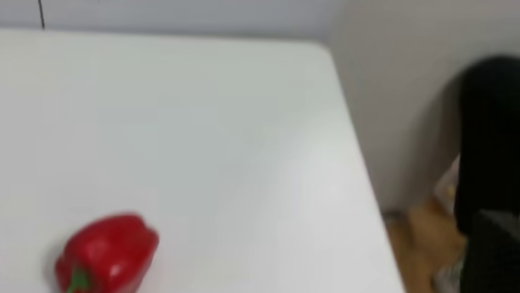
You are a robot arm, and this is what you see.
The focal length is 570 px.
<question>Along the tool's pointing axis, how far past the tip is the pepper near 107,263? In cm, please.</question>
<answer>30 centimetres or so.</answer>
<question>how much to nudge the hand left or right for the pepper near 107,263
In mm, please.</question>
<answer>Something like 96 millimetres to the left.</answer>
